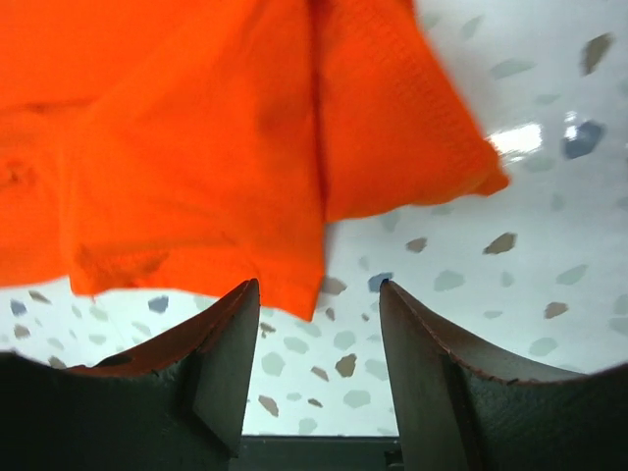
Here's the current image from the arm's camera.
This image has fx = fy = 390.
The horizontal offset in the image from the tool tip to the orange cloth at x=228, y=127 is 1.5 inches left.
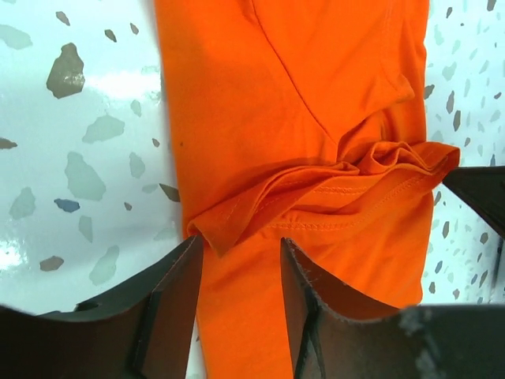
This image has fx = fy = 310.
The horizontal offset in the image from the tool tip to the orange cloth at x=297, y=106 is 1.3 inches right.
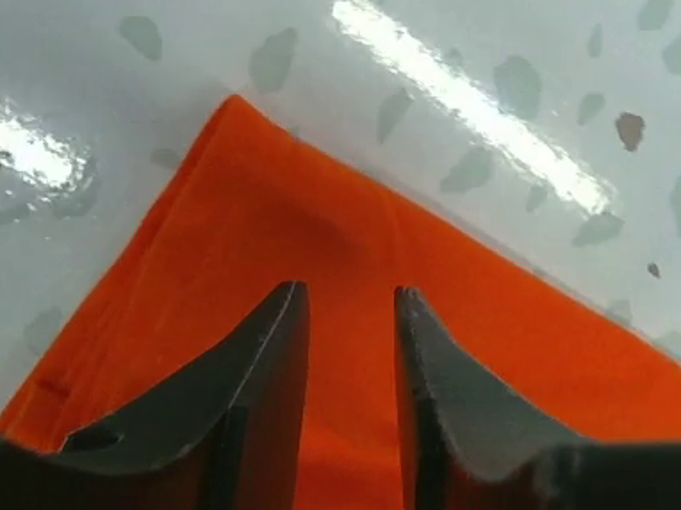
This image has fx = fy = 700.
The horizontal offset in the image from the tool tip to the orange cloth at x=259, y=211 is 0.9 inches left.
